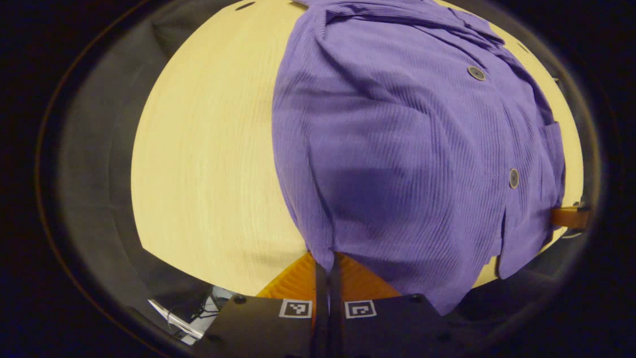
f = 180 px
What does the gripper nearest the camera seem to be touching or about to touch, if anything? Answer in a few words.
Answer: The edge of the purple garment
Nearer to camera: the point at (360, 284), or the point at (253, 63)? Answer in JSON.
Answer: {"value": "point at (360, 284)"}
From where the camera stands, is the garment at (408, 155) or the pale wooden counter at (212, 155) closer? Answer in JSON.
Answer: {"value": "garment"}
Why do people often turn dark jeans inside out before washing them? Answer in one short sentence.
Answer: It helps keep the outside from fading and wearing.
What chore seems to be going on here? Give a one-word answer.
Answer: Folding
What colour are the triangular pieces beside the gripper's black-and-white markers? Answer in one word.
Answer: Orange
